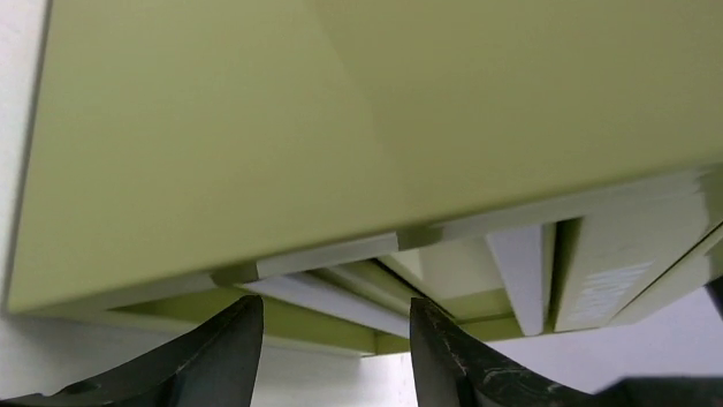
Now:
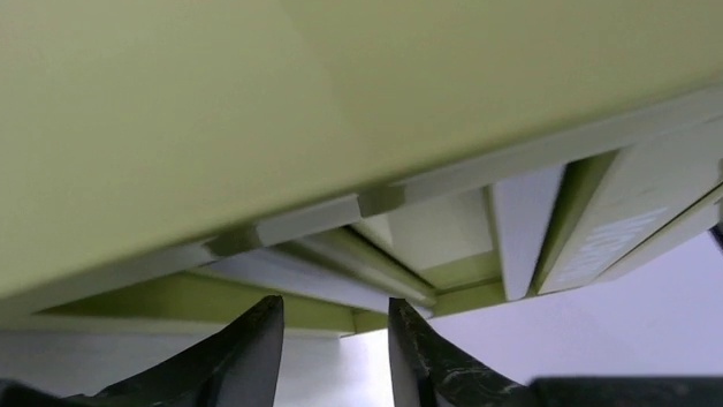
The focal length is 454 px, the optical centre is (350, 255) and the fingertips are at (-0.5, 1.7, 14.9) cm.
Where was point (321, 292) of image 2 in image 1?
[344, 313]
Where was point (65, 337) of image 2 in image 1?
[123, 331]
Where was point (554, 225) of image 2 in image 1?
[558, 270]
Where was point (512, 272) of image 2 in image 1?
[522, 309]
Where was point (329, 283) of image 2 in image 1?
[354, 306]
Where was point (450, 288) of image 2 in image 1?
[470, 319]
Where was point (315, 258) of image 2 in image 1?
[343, 284]
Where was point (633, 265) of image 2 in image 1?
[646, 311]
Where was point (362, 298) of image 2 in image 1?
[384, 321]
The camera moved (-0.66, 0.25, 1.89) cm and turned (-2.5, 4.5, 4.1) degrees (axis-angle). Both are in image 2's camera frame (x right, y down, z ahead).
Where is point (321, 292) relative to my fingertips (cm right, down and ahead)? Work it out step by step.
Match in image 1: (344, 313)
Lens distortion: small
Without the rotation = (344, 313) rotated by (2.5, -4.5, -4.1) degrees = (312, 295)
Parallax in x = 312 - 321 = -9 px, too small to triangulate
Depth by eye ~ 15.4 cm
Right of the camera = (x - centre x) * depth / focal length = (321 - 350) * 15.4 / 454 = -1.0 cm
Down from the camera = (y - centre y) * depth / focal length = (292 - 255) * 15.4 / 454 = 1.3 cm
Offset = (right, down, depth) - fingertips = (-1.0, 1.3, 15.4) - (-0.5, 1.7, 14.9) = (-0.5, -0.4, 0.5) cm
Is that point where the fingertips would close? maybe
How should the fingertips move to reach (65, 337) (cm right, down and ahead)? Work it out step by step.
Match in image 1: (123, 331)
Lens distortion: too large to triangulate
Depth by eye ~ 13.3 cm
Right of the camera ~ -8.5 cm
Down from the camera ~ 2.4 cm
Offset = (right, down, depth) - fingertips = (-8.5, 2.4, 13.3) - (-0.5, 1.7, 14.9) = (-8.0, 0.7, -1.6) cm
Is that point where the fingertips would close? no
